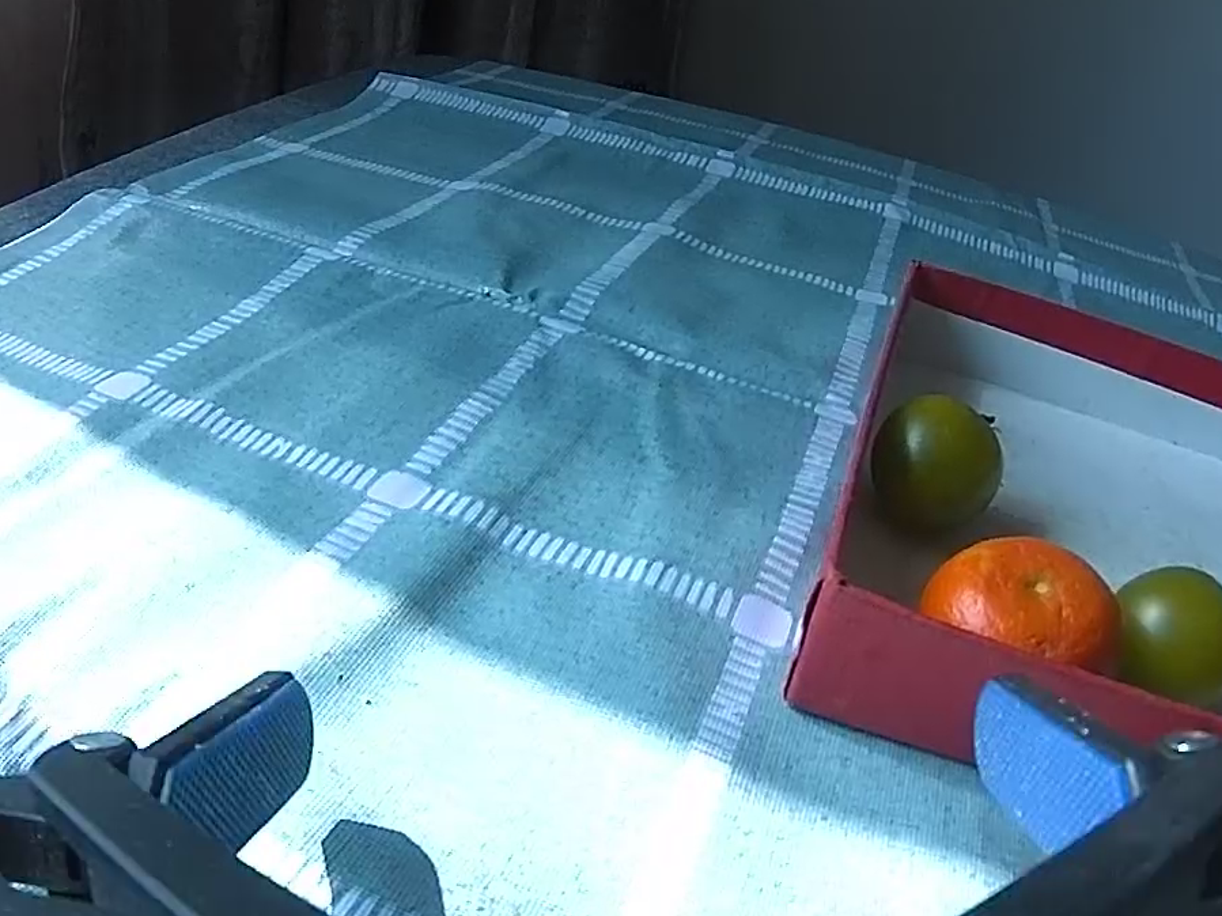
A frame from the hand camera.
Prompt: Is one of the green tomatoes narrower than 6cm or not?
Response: yes

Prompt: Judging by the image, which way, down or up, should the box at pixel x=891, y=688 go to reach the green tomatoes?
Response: up

